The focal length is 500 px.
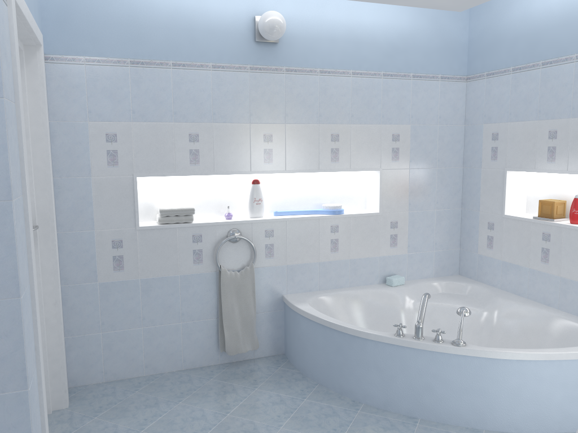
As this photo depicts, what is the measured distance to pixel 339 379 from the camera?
10.0ft

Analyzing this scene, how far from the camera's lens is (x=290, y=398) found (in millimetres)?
3023

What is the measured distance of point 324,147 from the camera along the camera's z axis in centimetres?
358

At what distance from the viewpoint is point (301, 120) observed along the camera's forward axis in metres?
3.49

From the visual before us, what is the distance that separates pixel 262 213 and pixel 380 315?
3.75 feet

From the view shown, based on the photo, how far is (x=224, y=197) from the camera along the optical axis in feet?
11.7

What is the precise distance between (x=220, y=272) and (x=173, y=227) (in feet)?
1.47

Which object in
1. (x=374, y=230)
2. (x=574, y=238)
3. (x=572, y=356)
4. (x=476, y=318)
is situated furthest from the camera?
(x=374, y=230)

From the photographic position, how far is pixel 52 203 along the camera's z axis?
2766 millimetres

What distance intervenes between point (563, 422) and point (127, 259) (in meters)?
2.66

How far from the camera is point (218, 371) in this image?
133 inches

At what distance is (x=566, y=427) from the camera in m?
2.64

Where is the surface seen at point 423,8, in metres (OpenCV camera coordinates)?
(1.00, -1.54, 3.72)

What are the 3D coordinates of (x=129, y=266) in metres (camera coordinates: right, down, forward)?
(-1.02, 0.32, 3.21)

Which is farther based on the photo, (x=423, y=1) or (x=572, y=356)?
(x=423, y=1)

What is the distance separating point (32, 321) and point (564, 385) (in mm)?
2555

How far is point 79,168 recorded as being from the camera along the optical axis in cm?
304

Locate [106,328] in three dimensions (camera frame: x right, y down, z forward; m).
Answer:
(-1.17, 0.72, 3.21)

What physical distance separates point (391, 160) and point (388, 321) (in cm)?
119

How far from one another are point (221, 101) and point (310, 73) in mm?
663

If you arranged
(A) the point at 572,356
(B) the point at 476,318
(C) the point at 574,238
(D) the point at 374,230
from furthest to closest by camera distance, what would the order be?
(D) the point at 374,230
(B) the point at 476,318
(C) the point at 574,238
(A) the point at 572,356

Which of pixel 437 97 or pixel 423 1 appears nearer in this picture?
pixel 423 1
